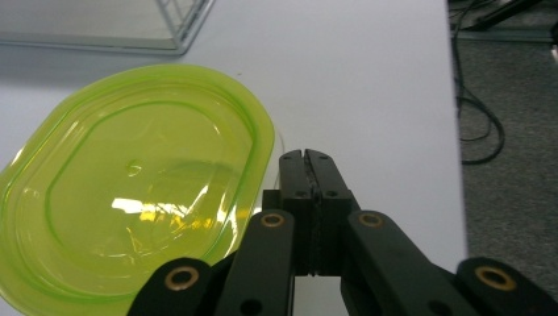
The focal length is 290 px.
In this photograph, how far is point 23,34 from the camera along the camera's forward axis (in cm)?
24.9

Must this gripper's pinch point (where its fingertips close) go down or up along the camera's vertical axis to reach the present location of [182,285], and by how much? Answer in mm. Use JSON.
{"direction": "down", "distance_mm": 18}

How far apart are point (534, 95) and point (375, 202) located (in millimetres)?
1153

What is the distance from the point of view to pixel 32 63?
0.818 feet

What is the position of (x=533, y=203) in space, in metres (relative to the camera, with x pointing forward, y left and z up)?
(0.772, -0.694, -0.124)

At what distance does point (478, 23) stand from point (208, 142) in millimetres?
1346

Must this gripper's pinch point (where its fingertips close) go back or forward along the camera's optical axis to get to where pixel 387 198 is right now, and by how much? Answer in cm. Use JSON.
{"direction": "forward", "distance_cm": 4.6}

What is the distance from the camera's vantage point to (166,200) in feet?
0.520

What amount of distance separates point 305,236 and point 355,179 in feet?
0.310

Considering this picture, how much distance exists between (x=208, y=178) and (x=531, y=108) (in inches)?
45.88

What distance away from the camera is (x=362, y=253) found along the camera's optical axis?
0.062 metres

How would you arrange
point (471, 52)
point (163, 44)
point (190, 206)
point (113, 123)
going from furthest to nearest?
point (471, 52)
point (163, 44)
point (113, 123)
point (190, 206)

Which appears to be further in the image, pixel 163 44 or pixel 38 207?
pixel 163 44

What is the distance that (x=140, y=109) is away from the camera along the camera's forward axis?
0.187m

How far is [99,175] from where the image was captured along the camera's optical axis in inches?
6.77

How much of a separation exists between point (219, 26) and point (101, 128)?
0.130 m

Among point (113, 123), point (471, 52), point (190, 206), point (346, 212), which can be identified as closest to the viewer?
point (346, 212)

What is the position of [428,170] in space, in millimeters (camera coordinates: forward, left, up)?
(164, -86, -7)

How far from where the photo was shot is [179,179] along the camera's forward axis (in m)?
0.165

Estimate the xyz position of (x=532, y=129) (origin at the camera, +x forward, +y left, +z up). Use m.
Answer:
(0.888, -0.793, 0.088)

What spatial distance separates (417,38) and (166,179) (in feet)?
0.677

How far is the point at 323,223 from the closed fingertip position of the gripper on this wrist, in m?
0.036

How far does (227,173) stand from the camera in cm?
16.4

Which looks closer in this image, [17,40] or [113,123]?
[113,123]

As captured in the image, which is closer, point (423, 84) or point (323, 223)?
point (323, 223)

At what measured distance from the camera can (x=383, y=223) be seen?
6.9cm

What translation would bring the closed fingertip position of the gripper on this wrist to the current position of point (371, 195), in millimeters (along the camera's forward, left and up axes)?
(47, -43, -15)
